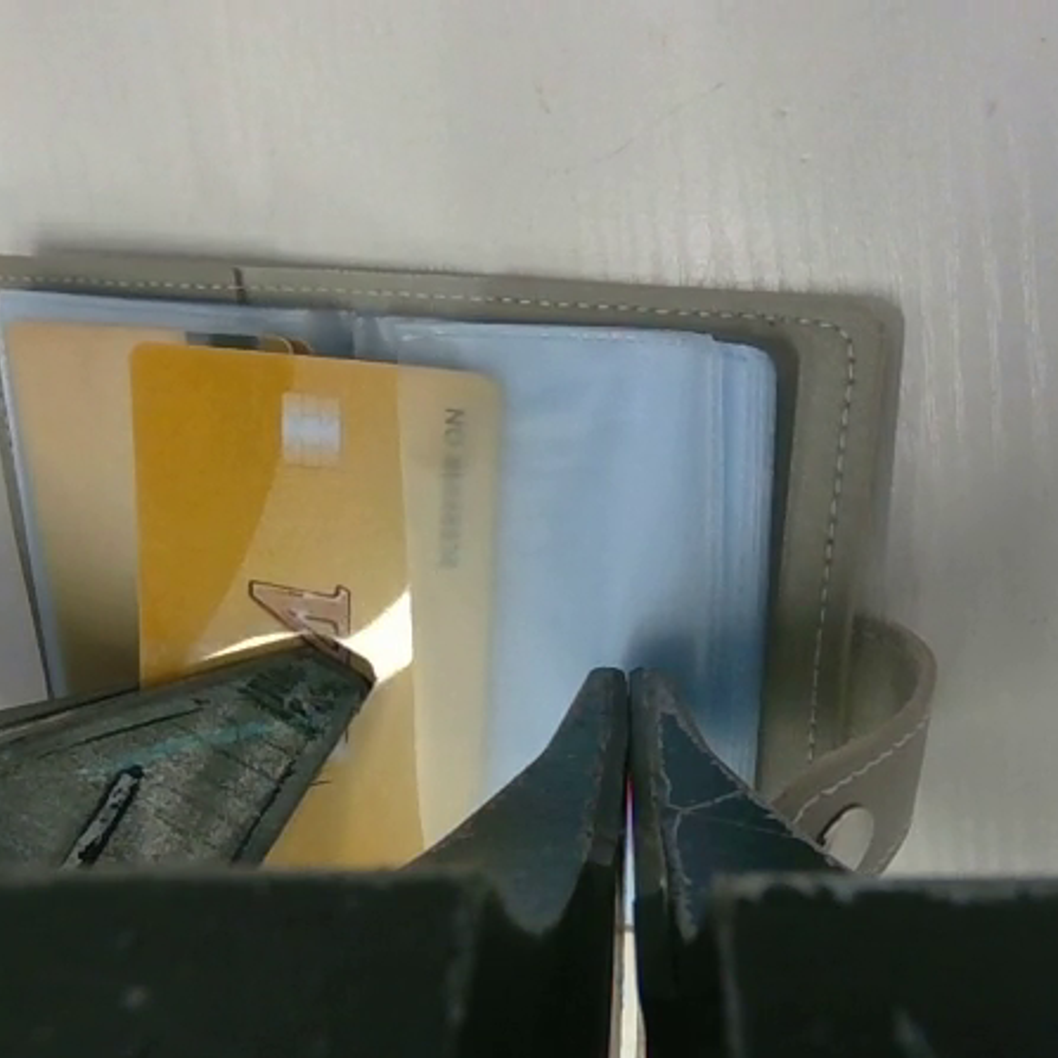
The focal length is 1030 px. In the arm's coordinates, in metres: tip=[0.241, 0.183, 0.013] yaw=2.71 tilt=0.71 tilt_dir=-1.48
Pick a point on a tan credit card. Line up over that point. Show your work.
Tan credit card: at (280, 524)
Going straight down, the gripper lands at: (649, 667)
Offset right in the picture ≈ -0.054 m
Offset up in the picture ≈ 0.021 m
Picture right, in the arm's axes = (cos(yaw), sin(yaw)) = (cos(2.71), sin(2.71)) = (-0.908, 0.418)
Picture up, in the arm's axes = (-sin(yaw), cos(yaw)) = (-0.418, -0.908)
Move = offset right × picture right + offset up × picture up = -0.054 × (-0.908, 0.418) + 0.021 × (-0.418, -0.908) = (0.040, -0.042) m
Goal = tip + move = (0.241, 0.183) + (0.040, -0.042) = (0.281, 0.141) m
Length of the move = √(0.040² + (-0.042)²) = 0.058 m
Lined up before moving (within 0.02 m)? 0.058 ≥ 0.02, so no
